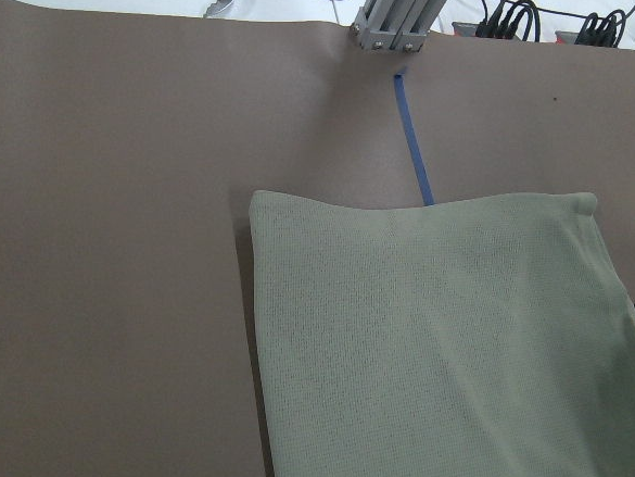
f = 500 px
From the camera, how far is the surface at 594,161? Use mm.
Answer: 520mm
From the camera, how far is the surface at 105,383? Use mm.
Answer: 321mm
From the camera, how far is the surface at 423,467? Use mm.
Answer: 348mm
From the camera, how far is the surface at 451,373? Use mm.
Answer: 383mm
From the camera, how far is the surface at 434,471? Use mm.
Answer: 349mm
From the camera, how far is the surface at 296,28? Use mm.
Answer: 482mm
